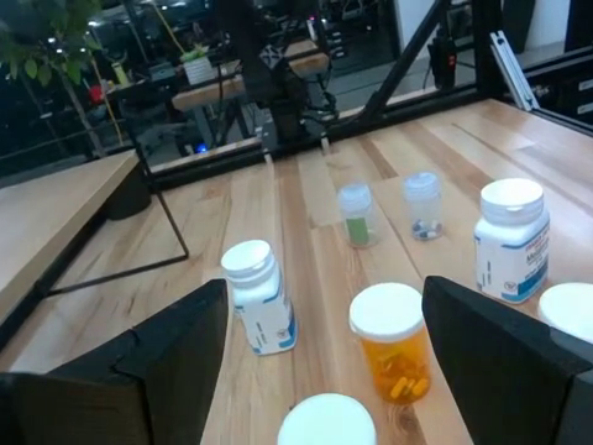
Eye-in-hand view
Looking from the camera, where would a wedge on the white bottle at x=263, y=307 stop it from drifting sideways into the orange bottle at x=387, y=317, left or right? right
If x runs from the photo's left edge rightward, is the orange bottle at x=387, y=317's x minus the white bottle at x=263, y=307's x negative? no
